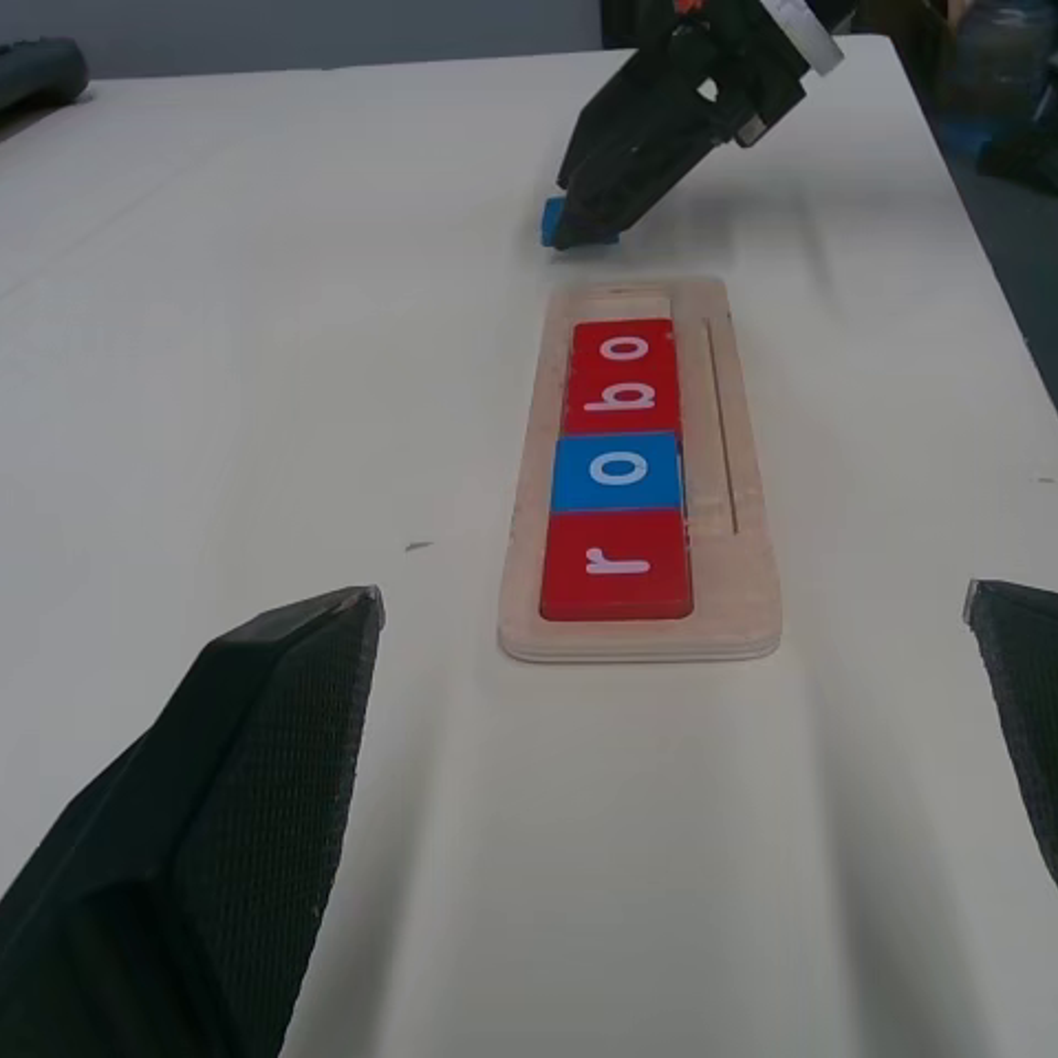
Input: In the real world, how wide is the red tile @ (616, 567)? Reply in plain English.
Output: 31mm
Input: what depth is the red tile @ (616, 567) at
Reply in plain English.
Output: 185mm from the camera.
